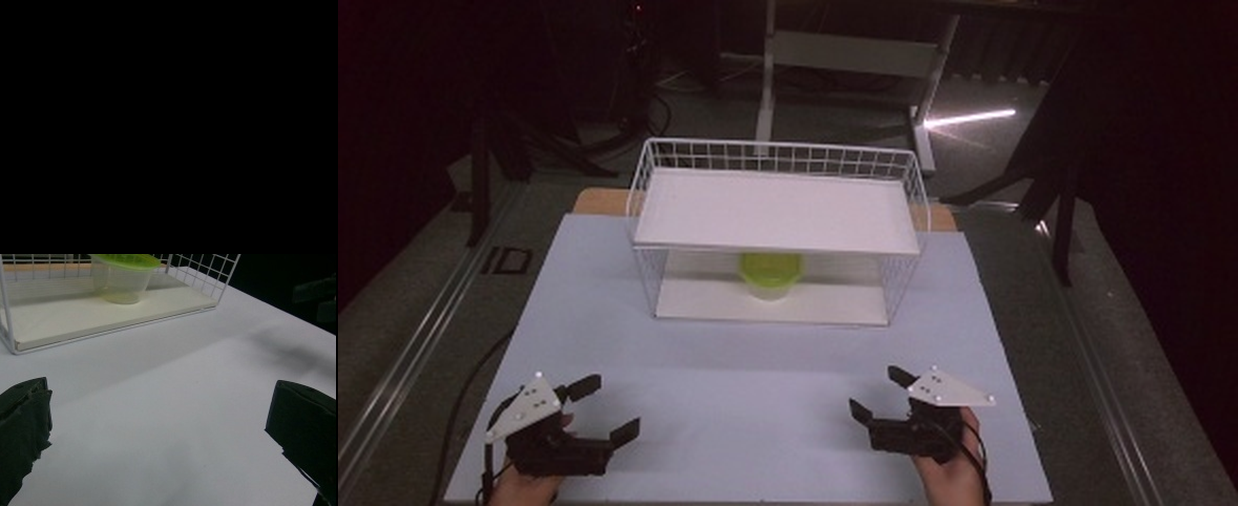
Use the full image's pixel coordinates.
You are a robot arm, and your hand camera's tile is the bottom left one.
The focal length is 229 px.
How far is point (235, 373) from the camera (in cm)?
30.0
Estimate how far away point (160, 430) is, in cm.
20.3
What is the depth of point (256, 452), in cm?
20.6
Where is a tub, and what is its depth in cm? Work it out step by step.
Location: (123, 277)
Opposite edges: (93, 279), (149, 279)
Span in the image = 149 − 93 = 56 px
True span ≈ 8.2 cm
Distance from the camera = focal length × true span / span in the image = 229 × 8.2 / 56 = 33.5 cm
